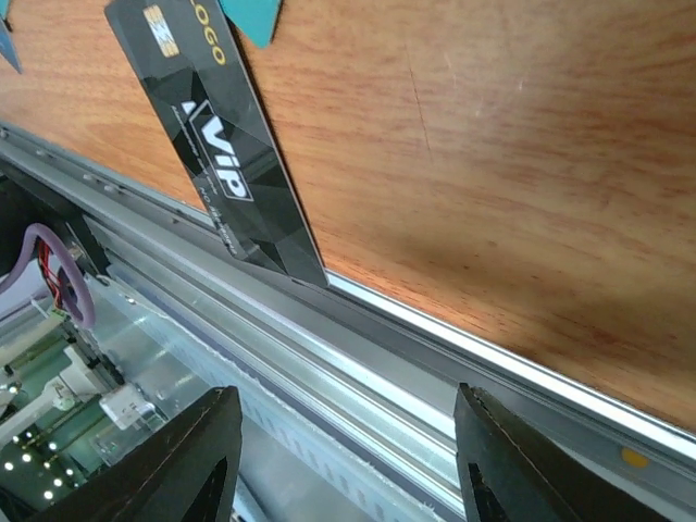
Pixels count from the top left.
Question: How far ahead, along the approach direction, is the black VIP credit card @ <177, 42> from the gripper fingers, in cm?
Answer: About 4.5 cm.

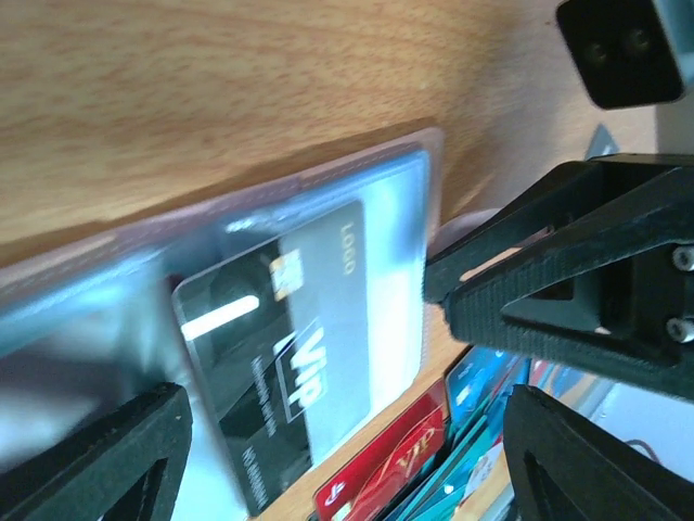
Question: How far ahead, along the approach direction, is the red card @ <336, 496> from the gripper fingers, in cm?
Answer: About 4.7 cm.

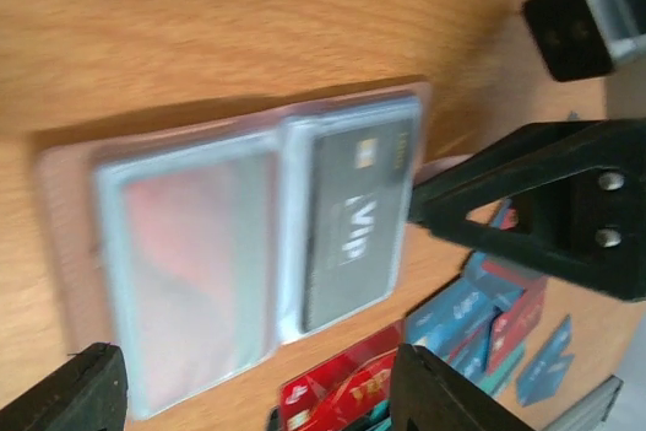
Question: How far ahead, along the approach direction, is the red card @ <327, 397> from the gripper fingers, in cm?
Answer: About 10.8 cm.

